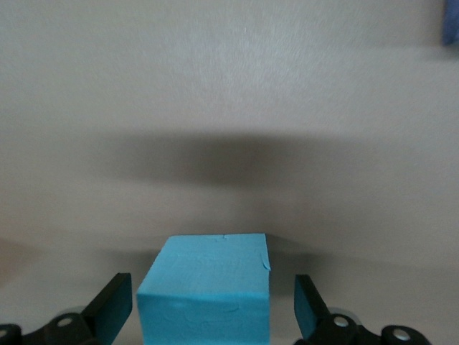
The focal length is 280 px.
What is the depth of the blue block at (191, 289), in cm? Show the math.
True size ≈ 6.0 cm
Edges: (138, 289), (268, 289)
Apparent size = 268 - 138 = 130 px
Depth = focal length * true size / apparent size = 280 * 6.0 / 130 = 12.9 cm
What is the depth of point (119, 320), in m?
0.134
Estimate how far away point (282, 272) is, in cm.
18.2
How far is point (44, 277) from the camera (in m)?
0.193
